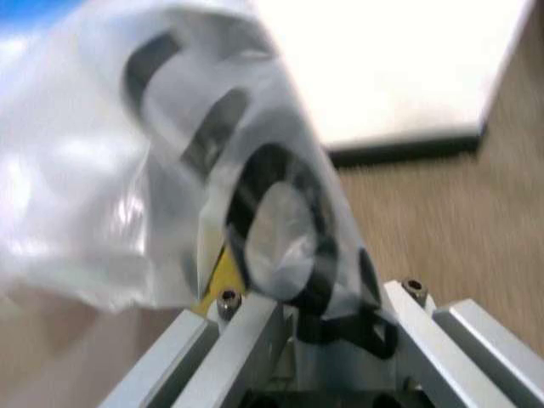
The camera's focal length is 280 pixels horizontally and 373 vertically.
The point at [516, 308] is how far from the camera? 377 mm.
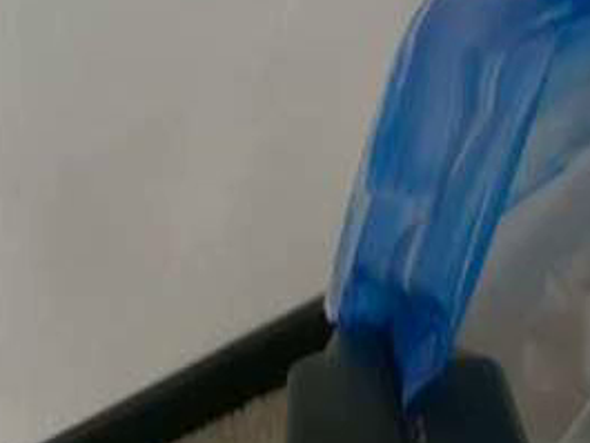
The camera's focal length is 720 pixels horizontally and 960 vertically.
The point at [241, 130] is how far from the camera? 487 mm.
